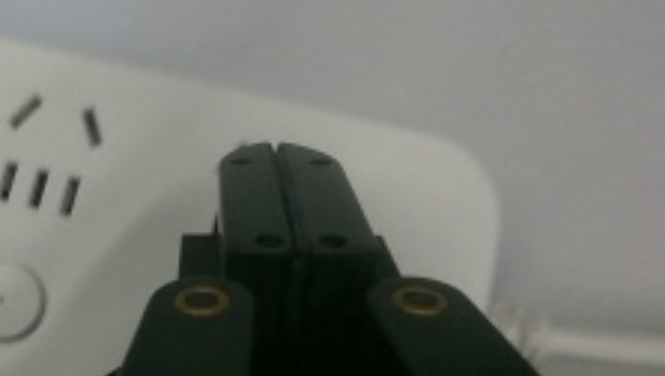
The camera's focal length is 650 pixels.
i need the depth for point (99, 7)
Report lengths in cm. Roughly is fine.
16 cm

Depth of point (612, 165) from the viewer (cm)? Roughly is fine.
17 cm

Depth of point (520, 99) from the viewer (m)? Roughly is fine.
0.17 m

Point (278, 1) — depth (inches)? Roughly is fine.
7 in

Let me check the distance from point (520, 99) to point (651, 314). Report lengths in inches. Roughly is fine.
2 in

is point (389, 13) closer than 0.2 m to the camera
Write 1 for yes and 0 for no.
1

